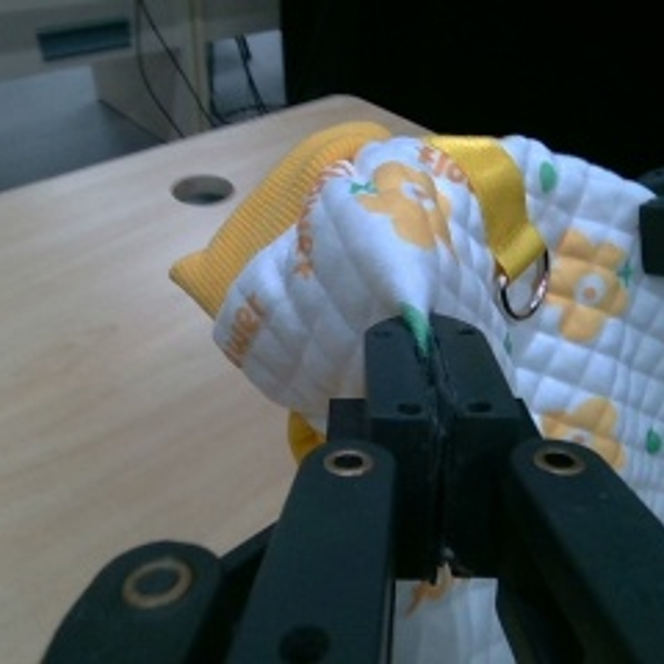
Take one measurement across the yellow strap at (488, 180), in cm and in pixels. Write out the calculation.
Actual size ≈ 3.7 cm
Edges: (464, 137), (532, 257)
Size in the image = √((532 - 464)² + (257 - 137)²) = 138 px
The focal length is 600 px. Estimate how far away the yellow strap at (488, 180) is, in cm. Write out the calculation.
Depth = focal length · actual size / size in the image = 600 · 3.7 / 138 = 16.1 cm
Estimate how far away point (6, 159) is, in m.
1.525
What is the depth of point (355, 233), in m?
0.117
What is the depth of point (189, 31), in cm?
146.0
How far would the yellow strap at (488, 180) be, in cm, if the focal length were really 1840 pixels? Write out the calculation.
Depth = focal length · actual size / size in the image = 1840 · 3.7 / 138 = 49.3 cm
